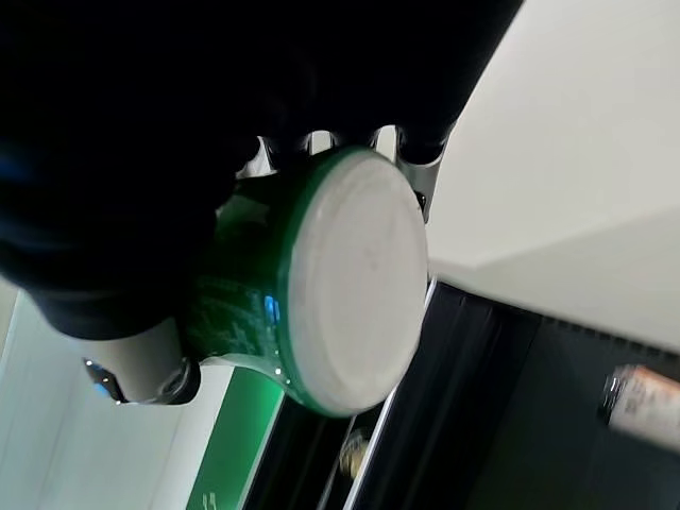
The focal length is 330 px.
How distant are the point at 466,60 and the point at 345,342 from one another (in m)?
0.07

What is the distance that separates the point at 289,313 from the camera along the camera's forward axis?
0.07 metres

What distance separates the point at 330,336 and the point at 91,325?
2.05 inches

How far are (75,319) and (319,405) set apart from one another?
0.191ft

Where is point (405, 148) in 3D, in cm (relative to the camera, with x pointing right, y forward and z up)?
(2.6, 10.6, 3.9)

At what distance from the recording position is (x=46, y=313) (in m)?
0.07

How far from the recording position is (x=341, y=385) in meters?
0.08

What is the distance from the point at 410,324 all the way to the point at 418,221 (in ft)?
0.11

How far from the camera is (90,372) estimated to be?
0.10 meters

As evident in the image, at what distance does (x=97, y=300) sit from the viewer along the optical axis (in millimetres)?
68

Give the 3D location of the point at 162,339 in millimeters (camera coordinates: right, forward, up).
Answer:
(-39, 81, -16)

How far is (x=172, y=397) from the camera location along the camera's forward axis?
10.0 centimetres

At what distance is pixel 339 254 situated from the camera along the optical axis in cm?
8.5

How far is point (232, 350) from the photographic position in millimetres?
92

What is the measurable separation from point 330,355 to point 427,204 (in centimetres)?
8.0

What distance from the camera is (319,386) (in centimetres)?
8.0

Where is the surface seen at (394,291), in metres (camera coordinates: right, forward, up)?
(0.022, 0.102, -0.006)

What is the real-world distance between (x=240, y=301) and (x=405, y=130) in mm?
64
